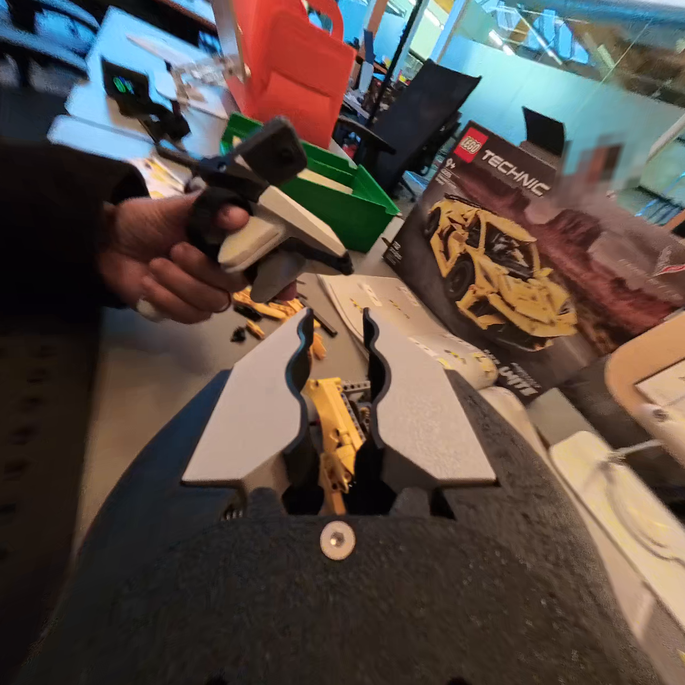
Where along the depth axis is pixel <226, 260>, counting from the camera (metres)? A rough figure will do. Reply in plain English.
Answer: I'd estimate 0.17 m.
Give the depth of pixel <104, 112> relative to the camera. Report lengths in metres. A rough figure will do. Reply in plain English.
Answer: Close to 0.53 m.
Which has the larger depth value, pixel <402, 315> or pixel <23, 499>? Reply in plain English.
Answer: That would be pixel <402, 315>.
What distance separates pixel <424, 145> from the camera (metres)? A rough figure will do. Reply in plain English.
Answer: Around 1.11 m.
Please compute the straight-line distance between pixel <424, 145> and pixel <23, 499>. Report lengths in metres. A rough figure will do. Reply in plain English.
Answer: Approximately 1.37 m.
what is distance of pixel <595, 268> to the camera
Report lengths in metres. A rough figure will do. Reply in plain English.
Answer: Roughly 0.37 m from the viewpoint.
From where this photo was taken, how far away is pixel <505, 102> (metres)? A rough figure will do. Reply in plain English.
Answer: Its depth is about 3.80 m.
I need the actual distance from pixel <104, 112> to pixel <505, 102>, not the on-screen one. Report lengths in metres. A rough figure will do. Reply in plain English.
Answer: Close to 4.99 m.
